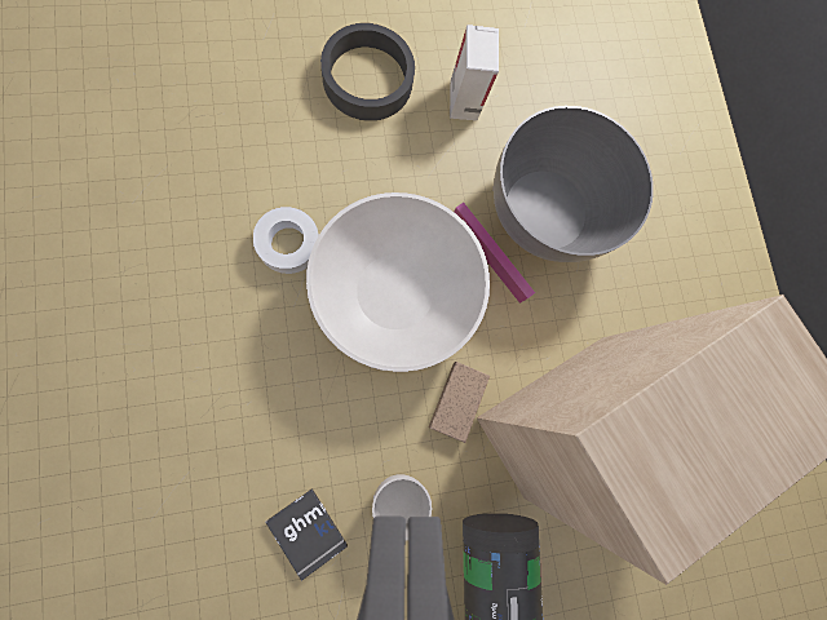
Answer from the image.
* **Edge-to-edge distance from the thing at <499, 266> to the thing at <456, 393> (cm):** 8.0 centimeters
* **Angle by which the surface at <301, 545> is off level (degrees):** 0 deg
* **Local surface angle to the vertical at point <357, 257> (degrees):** 60 deg
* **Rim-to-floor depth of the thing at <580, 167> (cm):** 7.1 centimeters
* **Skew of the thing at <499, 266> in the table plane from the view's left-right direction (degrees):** 52 deg
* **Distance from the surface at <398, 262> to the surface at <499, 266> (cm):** 9.6 centimeters
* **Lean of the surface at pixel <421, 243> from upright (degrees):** 57 deg
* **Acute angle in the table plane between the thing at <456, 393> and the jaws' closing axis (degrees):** 68 deg
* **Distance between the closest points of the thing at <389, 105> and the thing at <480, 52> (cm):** 4.0 centimeters
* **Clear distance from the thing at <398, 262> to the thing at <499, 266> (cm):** 2.1 centimeters
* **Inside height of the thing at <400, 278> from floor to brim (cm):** 5.0 centimeters
